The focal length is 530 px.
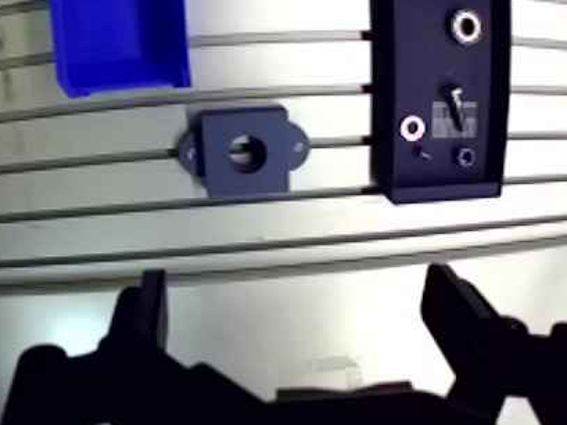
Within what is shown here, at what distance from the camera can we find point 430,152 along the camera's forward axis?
512 millimetres

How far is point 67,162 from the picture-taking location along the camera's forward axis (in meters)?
0.47

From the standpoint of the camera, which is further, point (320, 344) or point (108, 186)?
point (320, 344)

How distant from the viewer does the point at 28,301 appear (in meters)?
0.49

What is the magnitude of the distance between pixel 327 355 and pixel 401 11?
0.37 metres

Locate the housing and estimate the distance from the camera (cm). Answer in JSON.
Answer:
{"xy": [243, 154], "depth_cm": 48.4}

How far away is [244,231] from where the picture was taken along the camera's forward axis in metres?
0.52

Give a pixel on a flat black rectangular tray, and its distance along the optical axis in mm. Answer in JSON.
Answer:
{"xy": [411, 51], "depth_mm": 474}

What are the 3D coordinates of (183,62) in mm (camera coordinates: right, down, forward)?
(-73, -113, 386)

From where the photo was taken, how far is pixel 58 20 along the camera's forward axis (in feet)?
1.15

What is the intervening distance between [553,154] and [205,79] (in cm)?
39.0

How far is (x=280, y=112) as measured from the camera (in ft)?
1.49

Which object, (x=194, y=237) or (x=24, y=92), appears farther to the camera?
(x=194, y=237)

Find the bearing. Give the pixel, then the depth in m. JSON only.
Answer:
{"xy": [469, 24], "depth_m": 0.468}

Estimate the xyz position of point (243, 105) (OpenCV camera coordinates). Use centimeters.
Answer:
(-3.5, -9.6, 47.1)

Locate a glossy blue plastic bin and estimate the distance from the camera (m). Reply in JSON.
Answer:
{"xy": [114, 24], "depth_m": 0.424}

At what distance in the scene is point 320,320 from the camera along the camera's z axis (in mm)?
558

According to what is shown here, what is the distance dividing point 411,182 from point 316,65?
14.8cm

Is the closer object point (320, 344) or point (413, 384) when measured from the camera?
point (320, 344)

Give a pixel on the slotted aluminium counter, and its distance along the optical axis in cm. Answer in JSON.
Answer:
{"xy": [35, 230], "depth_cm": 47.8}

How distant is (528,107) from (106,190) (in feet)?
1.45

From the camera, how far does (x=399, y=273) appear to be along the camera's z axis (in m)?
0.55
